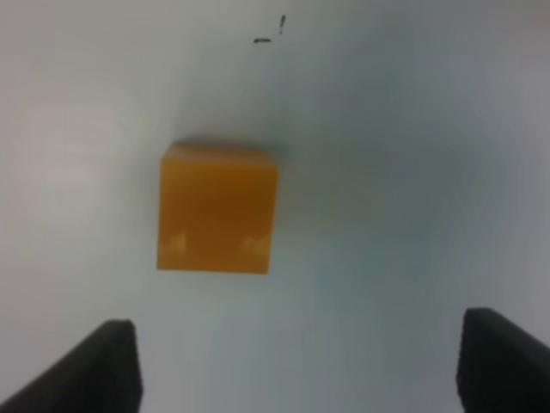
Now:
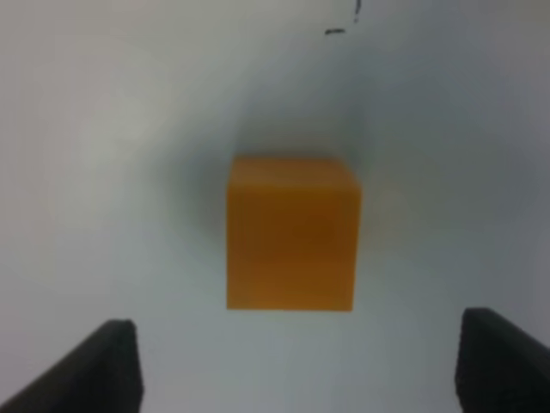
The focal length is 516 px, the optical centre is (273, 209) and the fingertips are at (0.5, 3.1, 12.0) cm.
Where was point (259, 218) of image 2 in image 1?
[188, 189]
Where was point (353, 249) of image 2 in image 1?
[268, 219]
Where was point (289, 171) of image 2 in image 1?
[218, 155]
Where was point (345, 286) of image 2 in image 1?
[262, 252]
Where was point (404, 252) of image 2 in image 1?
[318, 235]
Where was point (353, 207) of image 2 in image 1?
[269, 183]
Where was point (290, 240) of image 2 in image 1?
[215, 209]
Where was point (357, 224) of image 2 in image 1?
[271, 197]
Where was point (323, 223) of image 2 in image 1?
[243, 195]
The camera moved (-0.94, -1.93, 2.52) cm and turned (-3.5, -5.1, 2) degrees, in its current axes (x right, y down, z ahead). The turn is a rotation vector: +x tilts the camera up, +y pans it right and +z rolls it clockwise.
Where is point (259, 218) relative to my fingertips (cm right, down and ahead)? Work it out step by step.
Same point in image 1: (188, 189)
Lens distortion: small
Corrected for the turn = (188, 189) rotated by (3.5, 5.1, -2) degrees = (233, 160)
Parallax in y = 160 − 218 = -58 px
Pixels from centre = 160 − 209 = -49 px
Depth = (focal length × move down − pixels from centre × move ahead) ÷ parallax = (516 × (-1.93) − (-49) × 2.52) ÷ (-58) = (-995.88 − (-123.48)) ÷ (-58) = -872.4 ÷ (-58) = 15.0 cm
Right of the camera = (x − centre x) × depth ÷ focal length = (259 − 273) × 15.0 ÷ 516 = -0.4 cm
Down from the camera = (y − centre y) × depth ÷ focal length = (218 − 209) × 15.0 ÷ 516 = 0.3 cm
Offset = (right, down, depth) − fingertips = (-0.4, 0.3, 15.0) − (0.5, 3.1, 12.0) = (-0.9, -2.8, 3.0) cm
Is that point where the fingertips would close? no
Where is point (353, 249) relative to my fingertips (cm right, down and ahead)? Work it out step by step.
Same point in image 1: (268, 219)
Lens distortion: small
Corrected for the turn = (268, 219) rotated by (3.5, 5.1, -2) degrees = (314, 187)
Parallax in y = 187 − 249 = -62 px
Pixels from centre = 187 − 209 = -22 px
Depth = (focal length × move down − pixels from centre × move ahead) ÷ parallax = (516 × (-1.93) − (-22) × 2.52) ÷ (-62) = (-995.88 − (-55.44)) ÷ (-62) = -940.44 ÷ (-62) = 15.2 cm
Right of the camera = (x − centre x) × depth ÷ focal length = (353 − 273) × 15.2 ÷ 516 = 2.4 cm
Down from the camera = (y − centre y) × depth ÷ focal length = (249 − 209) × 15.2 ÷ 516 = 1.2 cm
Offset = (right, down, depth) − fingertips = (2.4, 1.2, 15.2) − (0.5, 3.1, 12.0) = (1.9, -1.9, 3.2) cm
Is that point where the fingertips would close? no
